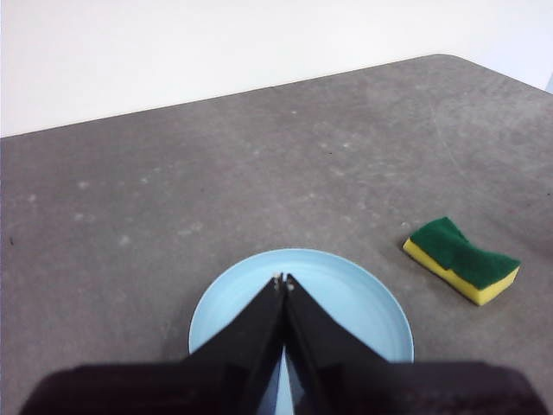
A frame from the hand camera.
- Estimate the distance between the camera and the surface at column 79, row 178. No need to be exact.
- Roughly 577 mm.
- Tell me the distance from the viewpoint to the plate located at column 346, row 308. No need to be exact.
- It's roughly 407 mm from the lens.
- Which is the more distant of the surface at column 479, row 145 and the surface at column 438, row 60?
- the surface at column 438, row 60
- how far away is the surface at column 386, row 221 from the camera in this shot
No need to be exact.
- 530 mm, roughly.
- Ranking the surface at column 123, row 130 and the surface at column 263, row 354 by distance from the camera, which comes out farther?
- The surface at column 123, row 130, by depth.
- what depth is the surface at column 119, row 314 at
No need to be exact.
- The depth is 396 mm.
